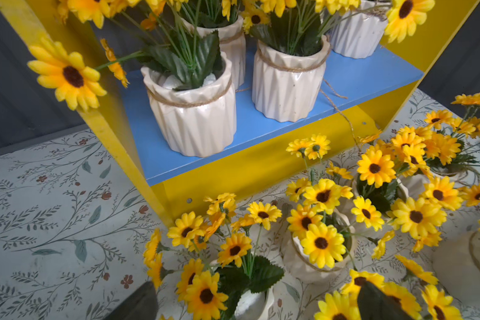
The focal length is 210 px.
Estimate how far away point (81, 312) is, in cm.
27.1
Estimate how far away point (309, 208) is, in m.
0.22
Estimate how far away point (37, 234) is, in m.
0.32
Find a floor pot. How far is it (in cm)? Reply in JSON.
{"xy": [467, 275], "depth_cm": 28.1}
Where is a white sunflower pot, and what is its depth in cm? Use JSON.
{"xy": [194, 114], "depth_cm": 19.2}
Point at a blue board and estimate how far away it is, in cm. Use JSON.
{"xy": [361, 78], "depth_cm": 35.2}
